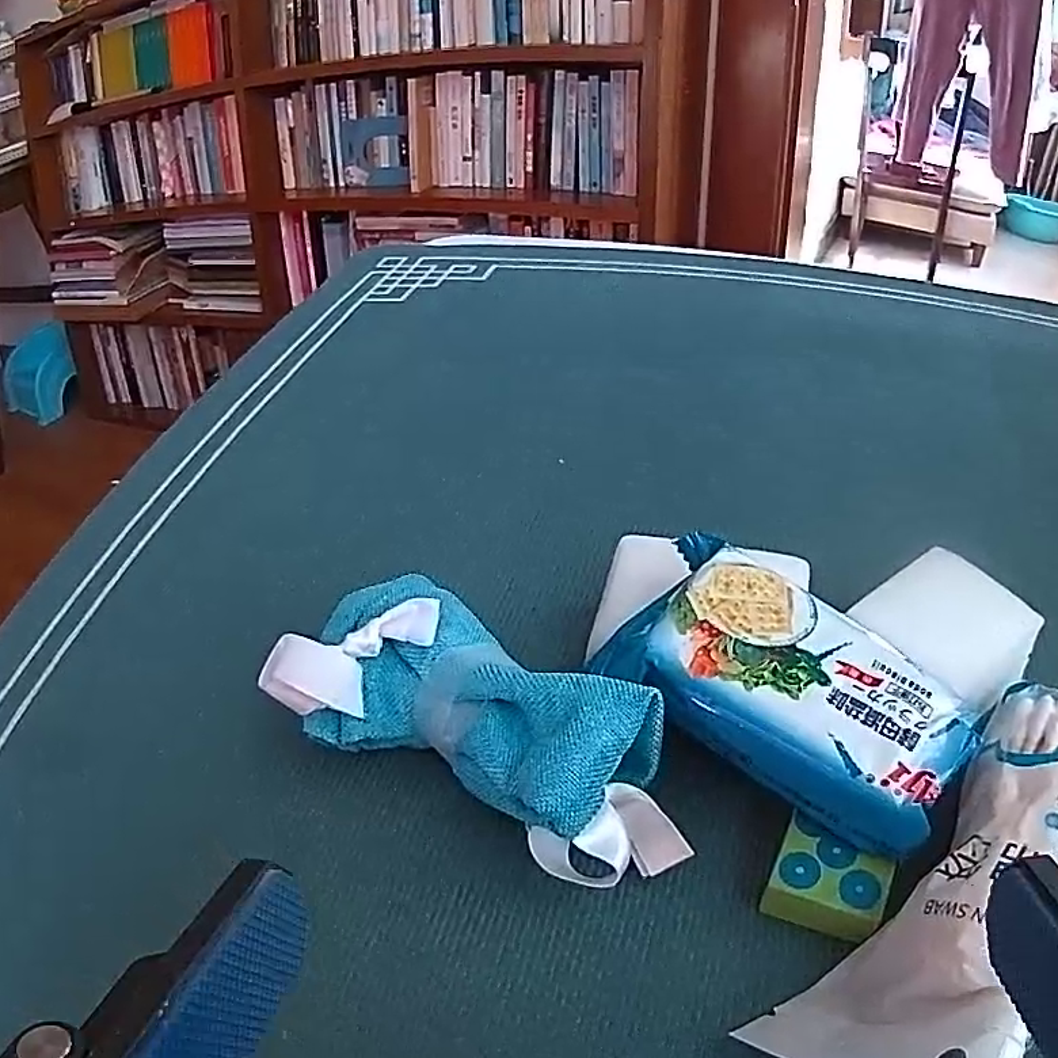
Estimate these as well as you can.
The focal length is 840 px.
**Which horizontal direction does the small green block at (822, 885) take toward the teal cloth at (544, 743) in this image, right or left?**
left

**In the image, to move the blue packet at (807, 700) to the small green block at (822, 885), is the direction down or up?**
down

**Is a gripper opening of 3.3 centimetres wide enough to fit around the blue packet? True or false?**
false

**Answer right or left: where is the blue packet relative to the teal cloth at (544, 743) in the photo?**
right

